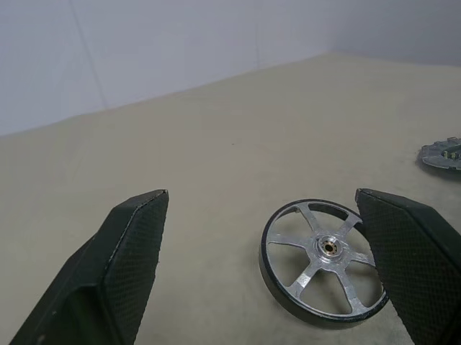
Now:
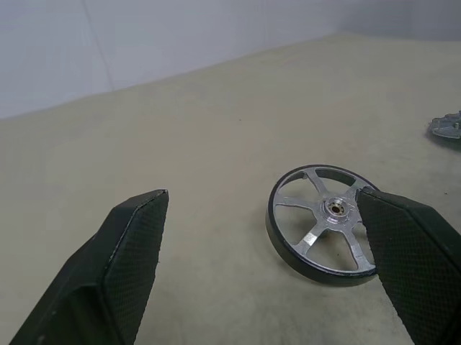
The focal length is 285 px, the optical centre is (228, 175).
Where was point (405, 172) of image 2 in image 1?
hidden
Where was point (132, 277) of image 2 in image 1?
on the gripper
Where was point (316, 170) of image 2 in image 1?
[309, 205]
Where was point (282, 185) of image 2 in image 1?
[275, 221]
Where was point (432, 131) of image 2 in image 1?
[422, 159]
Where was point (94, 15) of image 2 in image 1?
[88, 36]
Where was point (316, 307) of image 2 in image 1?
out of view
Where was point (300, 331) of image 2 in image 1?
out of view
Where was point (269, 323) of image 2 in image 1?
out of view
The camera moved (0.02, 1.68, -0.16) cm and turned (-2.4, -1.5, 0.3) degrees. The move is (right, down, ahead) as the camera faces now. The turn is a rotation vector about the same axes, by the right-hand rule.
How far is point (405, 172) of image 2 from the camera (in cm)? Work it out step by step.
In image 1: hidden, so can't triangulate
Estimated depth ≈ 26.0 cm
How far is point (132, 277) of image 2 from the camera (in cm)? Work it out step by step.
In image 1: it moves with the camera, so can't triangulate
Estimated depth ≈ 6.9 cm
